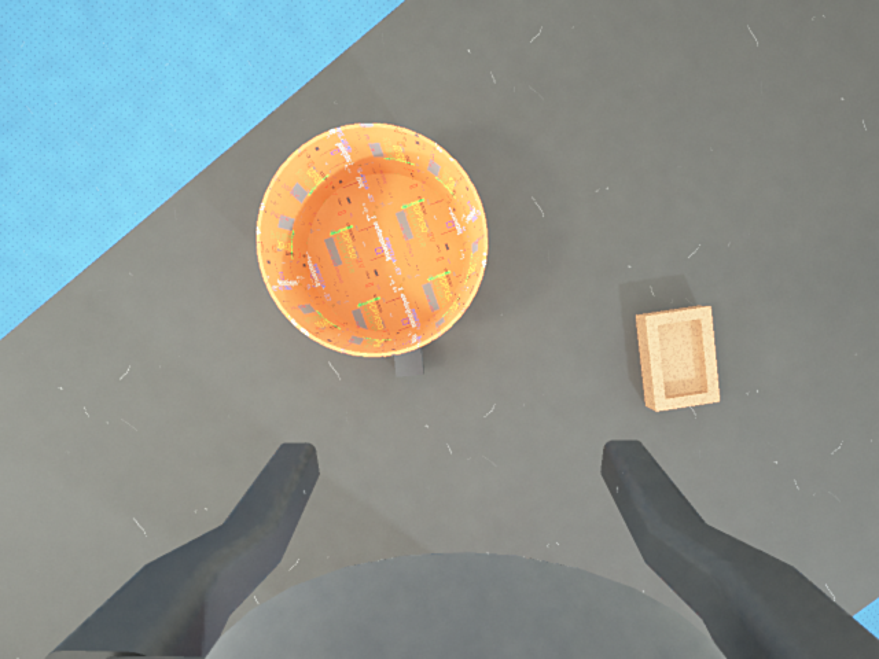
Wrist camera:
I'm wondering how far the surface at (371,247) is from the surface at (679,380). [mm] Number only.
278
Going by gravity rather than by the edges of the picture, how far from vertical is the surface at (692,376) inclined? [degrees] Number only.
89
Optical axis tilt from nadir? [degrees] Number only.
5
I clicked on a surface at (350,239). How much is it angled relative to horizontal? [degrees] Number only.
0
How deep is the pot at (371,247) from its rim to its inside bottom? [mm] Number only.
79
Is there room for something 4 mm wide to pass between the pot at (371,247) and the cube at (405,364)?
Yep
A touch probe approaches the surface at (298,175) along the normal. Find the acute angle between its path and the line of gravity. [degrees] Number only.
87
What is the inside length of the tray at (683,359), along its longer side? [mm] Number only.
61
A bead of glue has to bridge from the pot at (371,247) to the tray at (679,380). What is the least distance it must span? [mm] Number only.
146
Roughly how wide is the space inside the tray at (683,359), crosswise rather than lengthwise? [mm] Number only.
36
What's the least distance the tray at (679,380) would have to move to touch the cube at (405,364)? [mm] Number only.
182
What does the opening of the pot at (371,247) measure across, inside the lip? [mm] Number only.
141
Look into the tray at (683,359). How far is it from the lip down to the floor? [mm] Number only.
8
